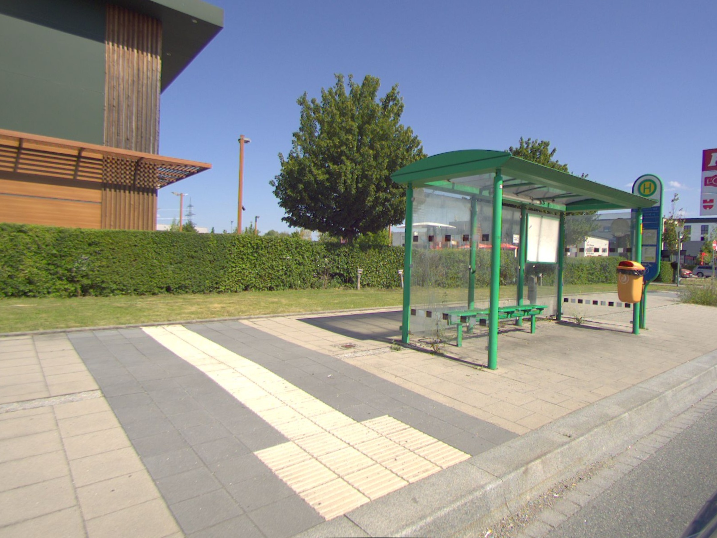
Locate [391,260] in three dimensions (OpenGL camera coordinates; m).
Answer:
(1.10, 0.26, -14.47)

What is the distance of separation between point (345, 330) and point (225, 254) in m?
5.25

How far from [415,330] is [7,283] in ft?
25.7

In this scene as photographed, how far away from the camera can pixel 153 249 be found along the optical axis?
10.2 metres

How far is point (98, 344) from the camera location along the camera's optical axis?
18.2 ft

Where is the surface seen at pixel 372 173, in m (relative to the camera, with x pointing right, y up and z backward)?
(0.37, 2.45, -11.85)

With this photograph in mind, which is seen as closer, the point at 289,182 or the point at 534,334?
the point at 534,334

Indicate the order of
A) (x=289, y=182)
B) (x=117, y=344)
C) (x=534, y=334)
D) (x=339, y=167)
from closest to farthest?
(x=117, y=344), (x=534, y=334), (x=339, y=167), (x=289, y=182)

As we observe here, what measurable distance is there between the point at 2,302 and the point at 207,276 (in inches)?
152

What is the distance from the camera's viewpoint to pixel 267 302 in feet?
31.3

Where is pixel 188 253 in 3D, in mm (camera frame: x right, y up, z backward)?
(-3994, 352, -10717)

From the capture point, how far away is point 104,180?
15.0 meters

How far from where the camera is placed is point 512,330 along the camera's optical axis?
7.52 m

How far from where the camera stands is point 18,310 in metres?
7.59

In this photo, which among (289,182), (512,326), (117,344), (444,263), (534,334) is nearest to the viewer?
(117,344)

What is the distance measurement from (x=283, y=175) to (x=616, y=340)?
10.2 m

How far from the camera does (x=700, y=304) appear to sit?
13342mm

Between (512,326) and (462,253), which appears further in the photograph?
(462,253)

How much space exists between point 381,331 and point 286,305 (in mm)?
2851

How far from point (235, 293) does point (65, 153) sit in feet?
26.6

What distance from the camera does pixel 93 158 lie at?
1476cm

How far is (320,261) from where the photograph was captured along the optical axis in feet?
42.7
